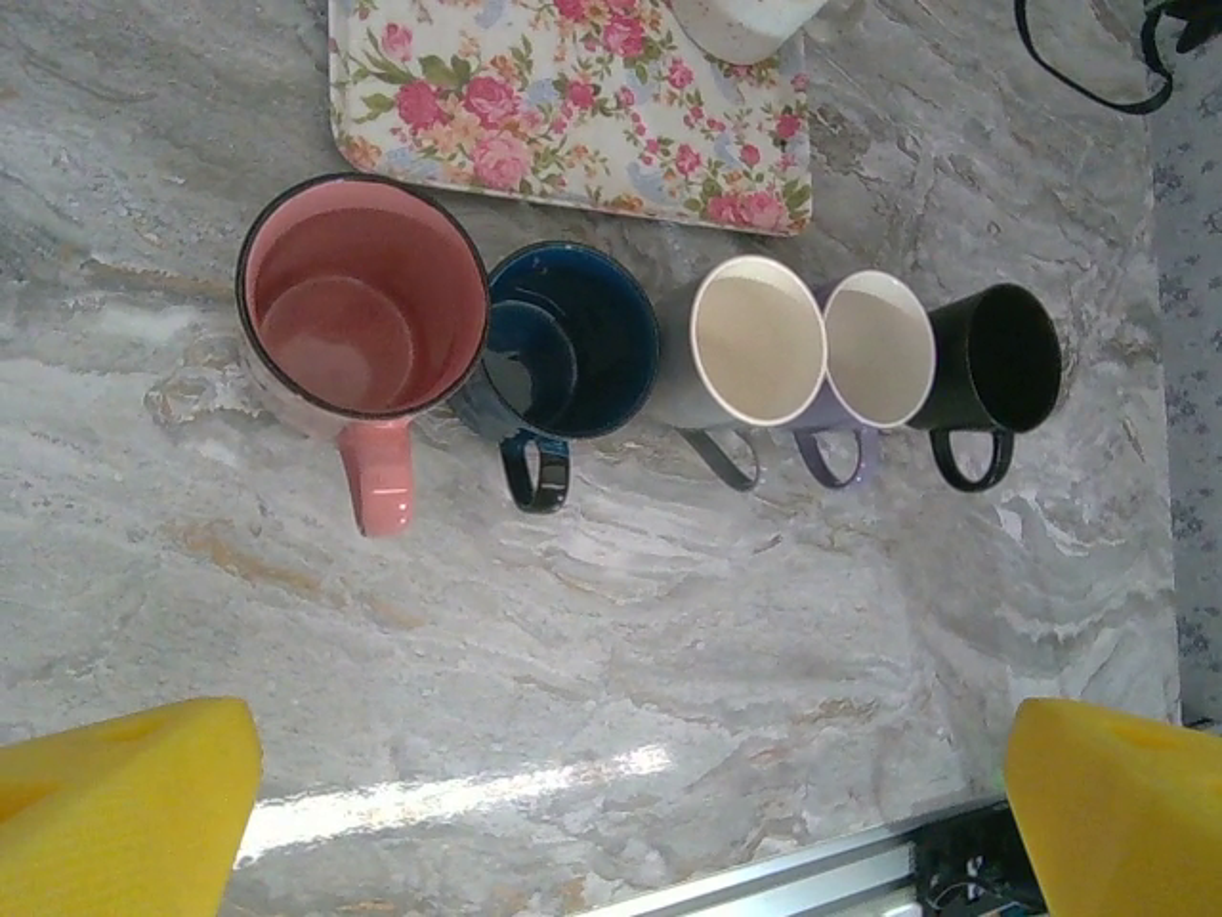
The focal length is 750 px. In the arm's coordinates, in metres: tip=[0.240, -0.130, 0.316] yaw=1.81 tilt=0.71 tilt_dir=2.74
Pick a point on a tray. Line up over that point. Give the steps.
Tray: at (569, 104)
Where the gripper would land: (344, 588)
Offset right in the image ≈ 0.111 m
Offset up in the image ≈ 0.273 m
Image right, in the arm's axes = (cos(yaw), sin(yaw)) = (cos(1.81), sin(1.81)) = (-0.237, 0.972)
Image up, in the arm's axes = (-sin(yaw), cos(yaw)) = (-0.972, -0.237)
Move = offset right × image right + offset up × image up = 0.111 × (-0.237, 0.972) + 0.273 × (-0.972, -0.237) = (-0.292, 0.043) m
Target = tip + move = (0.240, -0.130) + (-0.292, 0.043) = (-0.052, -0.087) m
Distance to move = √((-0.292)² + 0.043²) = 0.295 m
Lined up before moving (within 0.02 m)? 0.295 ≥ 0.02, so no
